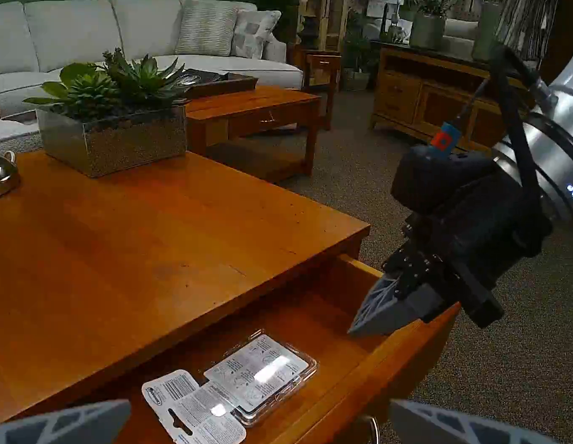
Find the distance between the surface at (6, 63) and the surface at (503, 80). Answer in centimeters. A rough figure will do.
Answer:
298
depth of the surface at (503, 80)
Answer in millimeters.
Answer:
241
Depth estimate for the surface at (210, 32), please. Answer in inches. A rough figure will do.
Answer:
127
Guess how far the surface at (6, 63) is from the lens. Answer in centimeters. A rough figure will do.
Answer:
238
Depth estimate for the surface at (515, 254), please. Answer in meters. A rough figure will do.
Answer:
0.27
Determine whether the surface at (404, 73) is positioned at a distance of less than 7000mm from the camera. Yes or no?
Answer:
yes
